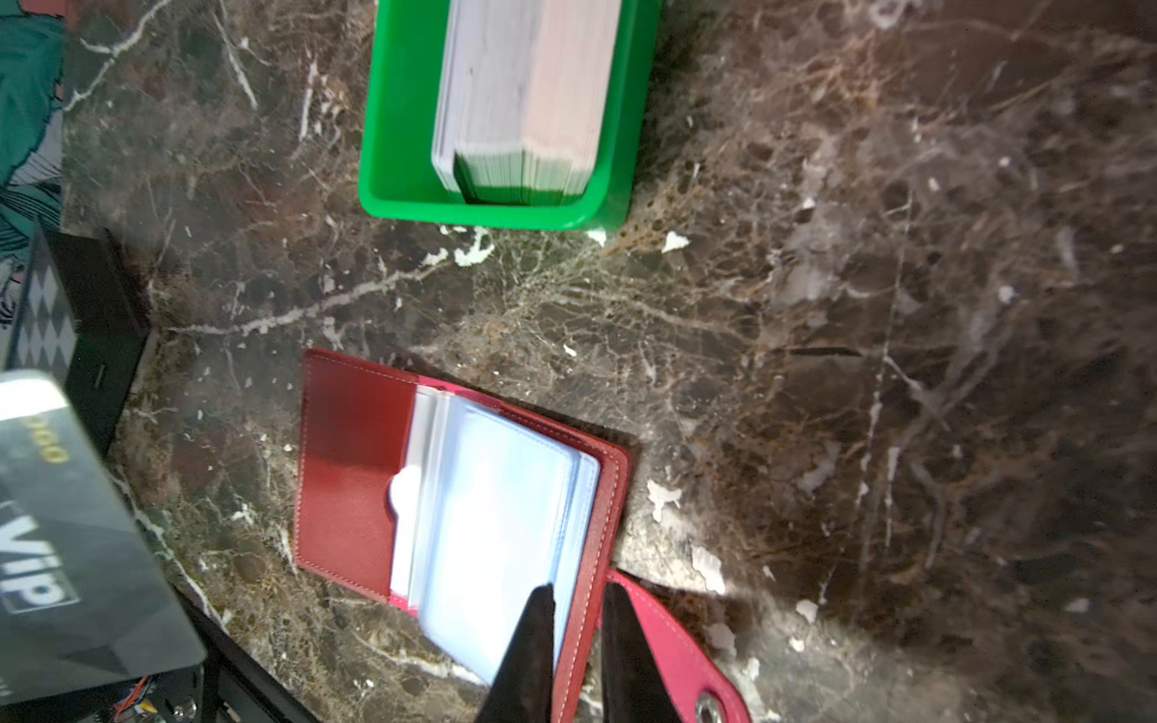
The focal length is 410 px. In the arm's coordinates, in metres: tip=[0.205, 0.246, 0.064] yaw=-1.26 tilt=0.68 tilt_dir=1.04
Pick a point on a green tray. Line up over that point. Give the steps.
Green tray: at (399, 187)
Where the gripper would land: (642, 534)
Error right in the image ≈ -0.077 m
Error up in the image ≈ 0.115 m
Image right, in the arm's axes = (cos(yaw), sin(yaw)) = (cos(-1.26), sin(-1.26)) = (0.306, -0.952)
Image up, in the arm's axes = (-sin(yaw), cos(yaw)) = (0.952, 0.306)
Move = error right · image right + error up · image up = -0.077 · (0.306, -0.952) + 0.115 · (0.952, 0.306) = (0.086, 0.108) m
New position = tip + move = (0.205, 0.246) + (0.086, 0.108) = (0.291, 0.354) m
Length of the move = √(0.086² + 0.108²) = 0.138 m
Lined up already (within 0.02 m)? 0.138 ≥ 0.02, so no
